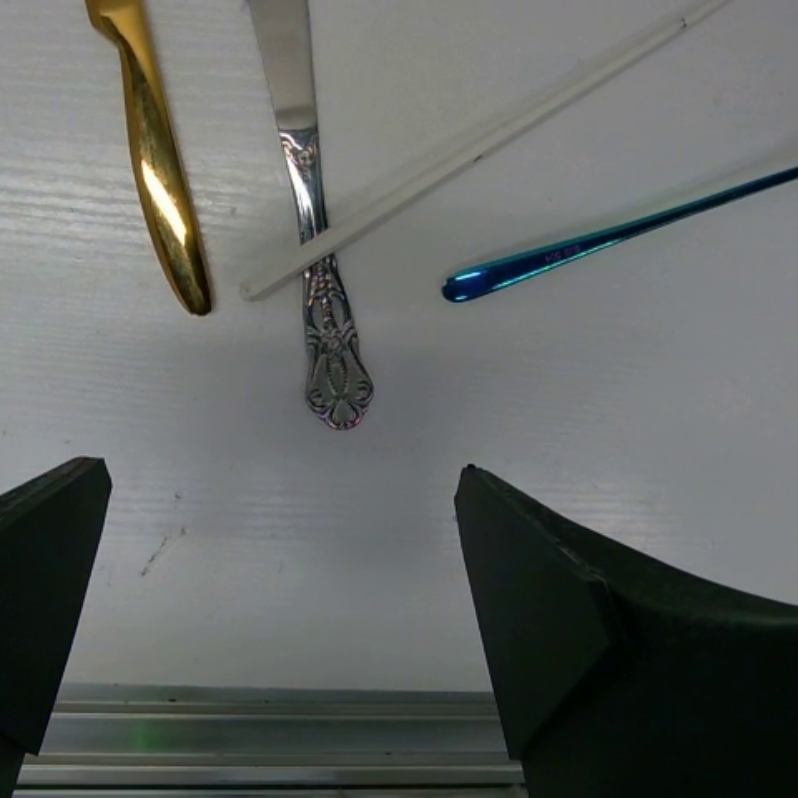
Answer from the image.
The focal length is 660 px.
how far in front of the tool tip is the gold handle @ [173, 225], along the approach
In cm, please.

About 11.6 cm, forward only.

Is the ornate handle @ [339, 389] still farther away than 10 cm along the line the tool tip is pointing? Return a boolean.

false

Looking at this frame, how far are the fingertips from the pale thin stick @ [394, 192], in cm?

Estimated at 13.6 cm.

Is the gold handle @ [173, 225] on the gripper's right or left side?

Left!

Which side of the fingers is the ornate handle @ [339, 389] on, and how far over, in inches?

Just about 0.8 in to the right.

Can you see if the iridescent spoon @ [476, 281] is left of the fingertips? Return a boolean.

false

